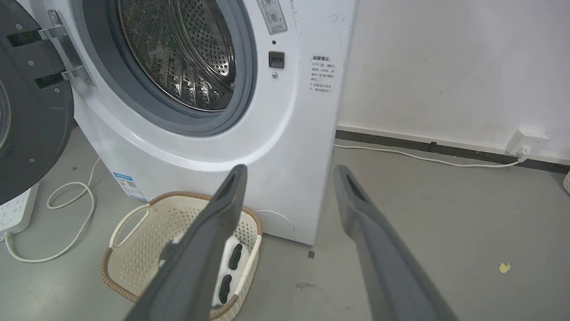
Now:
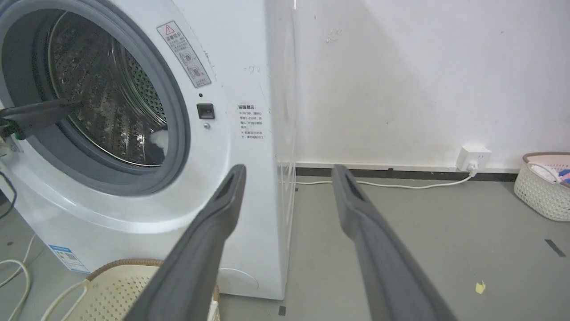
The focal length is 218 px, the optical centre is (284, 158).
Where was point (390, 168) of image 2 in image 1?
[433, 142]
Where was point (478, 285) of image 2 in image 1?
[502, 265]
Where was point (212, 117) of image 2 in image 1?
[281, 66]
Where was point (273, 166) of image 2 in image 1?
[334, 121]
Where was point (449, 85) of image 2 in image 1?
[522, 58]
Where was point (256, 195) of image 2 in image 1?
[310, 148]
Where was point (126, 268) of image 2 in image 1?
[181, 198]
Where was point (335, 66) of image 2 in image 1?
[397, 22]
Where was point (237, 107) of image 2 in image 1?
[311, 57]
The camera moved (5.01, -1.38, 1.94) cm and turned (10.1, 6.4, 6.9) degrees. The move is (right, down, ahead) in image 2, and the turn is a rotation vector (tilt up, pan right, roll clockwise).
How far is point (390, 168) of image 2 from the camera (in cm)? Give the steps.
Same point in image 1: (433, 142)
Lens distortion: small
Without the rotation = (433, 142) rotated by (-10.1, -6.4, -6.9) degrees = (399, 165)
Parallax in x = 399 - 390 = 9 px, too small to triangulate
Estimated depth: about 89.6 cm
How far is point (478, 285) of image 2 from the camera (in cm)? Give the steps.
Same point in image 1: (502, 265)
Lens distortion: too large to triangulate
Estimated depth: about 54.1 cm
